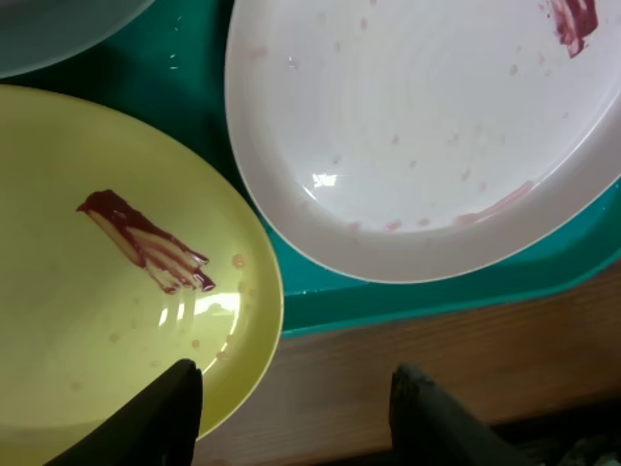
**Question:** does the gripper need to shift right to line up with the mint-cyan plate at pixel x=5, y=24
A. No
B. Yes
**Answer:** A

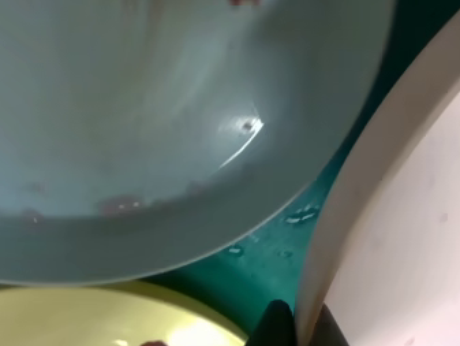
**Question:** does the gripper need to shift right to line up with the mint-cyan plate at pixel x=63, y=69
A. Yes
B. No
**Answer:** B

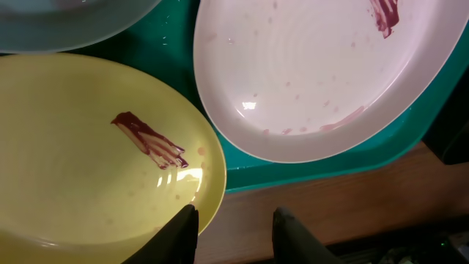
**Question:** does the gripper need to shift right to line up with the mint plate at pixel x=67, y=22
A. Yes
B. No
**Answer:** B

